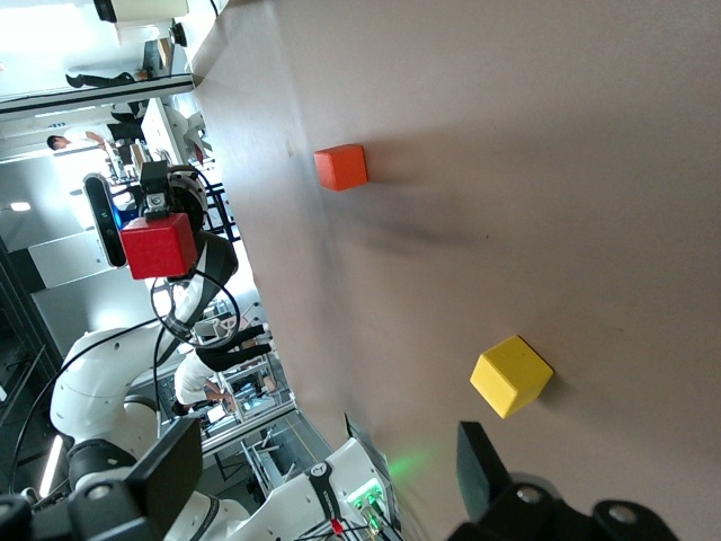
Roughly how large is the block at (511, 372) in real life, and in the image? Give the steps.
Physical size ~ 6.4 cm
Edges: (484, 397), (535, 352)
Size in pixels = sqrt((535 - 484)**2 + (397 - 352)**2) = 68 px
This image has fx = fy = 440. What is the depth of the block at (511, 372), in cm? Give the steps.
Distance from the camera = focal length * physical size / size in pixels = 440 * 6.4 / 68 = 41.4 cm
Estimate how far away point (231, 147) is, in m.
1.17
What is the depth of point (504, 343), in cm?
42.3
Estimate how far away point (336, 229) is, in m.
0.73
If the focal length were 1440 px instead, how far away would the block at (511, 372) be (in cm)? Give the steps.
Distance from the camera = focal length * physical size / size in pixels = 1440 * 6.4 / 68 = 135.5 cm
